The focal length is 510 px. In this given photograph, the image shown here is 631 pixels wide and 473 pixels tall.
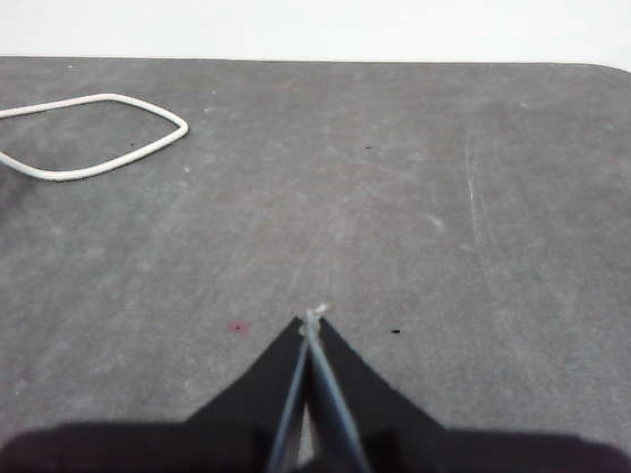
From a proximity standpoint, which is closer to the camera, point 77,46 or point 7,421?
point 7,421

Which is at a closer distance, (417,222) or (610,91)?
(417,222)

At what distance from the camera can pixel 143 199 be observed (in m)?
0.40

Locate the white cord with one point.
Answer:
[70, 138]

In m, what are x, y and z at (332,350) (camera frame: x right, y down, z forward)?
(0.003, 0.024, 0.109)

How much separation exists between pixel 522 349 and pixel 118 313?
226 mm

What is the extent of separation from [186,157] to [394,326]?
264 millimetres

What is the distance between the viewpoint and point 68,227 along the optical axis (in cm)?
36.7

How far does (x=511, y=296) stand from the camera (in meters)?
0.32

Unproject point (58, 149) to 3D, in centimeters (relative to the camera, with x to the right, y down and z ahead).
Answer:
(-23.4, -8.0, 47.2)

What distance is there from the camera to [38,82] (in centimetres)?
61.7

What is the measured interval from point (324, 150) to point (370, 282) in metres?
0.19

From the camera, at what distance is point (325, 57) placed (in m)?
0.72

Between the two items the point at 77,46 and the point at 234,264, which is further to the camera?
the point at 77,46

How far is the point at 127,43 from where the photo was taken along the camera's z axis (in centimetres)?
70.5

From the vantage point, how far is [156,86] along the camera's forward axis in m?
0.62

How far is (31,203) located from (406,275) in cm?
28.4

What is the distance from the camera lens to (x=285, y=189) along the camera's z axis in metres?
0.42
